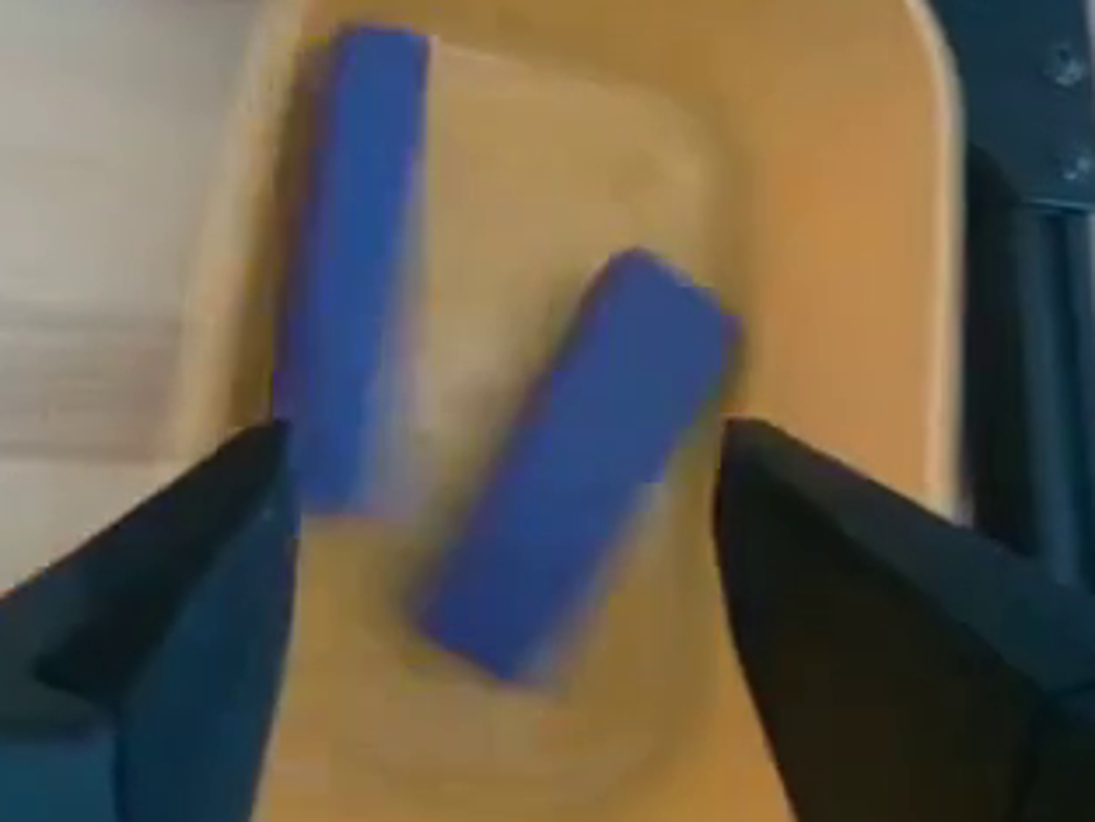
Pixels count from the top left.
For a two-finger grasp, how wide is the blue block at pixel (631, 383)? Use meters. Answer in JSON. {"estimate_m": 0.027}
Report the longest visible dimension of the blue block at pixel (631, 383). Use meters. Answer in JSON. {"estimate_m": 0.079}
